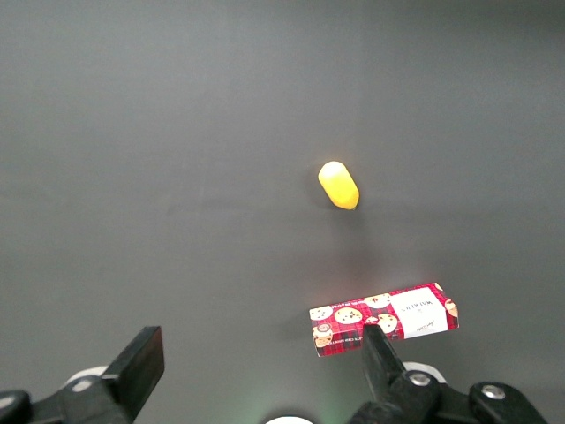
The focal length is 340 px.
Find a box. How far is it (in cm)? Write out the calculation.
Pixel: (418, 311)
Endpoints: (313, 333), (454, 303)
Size in pixels = √((454 − 313)² + (333 − 303)²) = 144 px
Physical size ≈ 25.3 cm
Distance from the camera = focal length × physical size / size in pixels = 340 × 25.3 / 144 = 59.7 cm
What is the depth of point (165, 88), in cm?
54.5
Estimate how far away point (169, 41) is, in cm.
52.8
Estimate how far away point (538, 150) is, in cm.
57.0
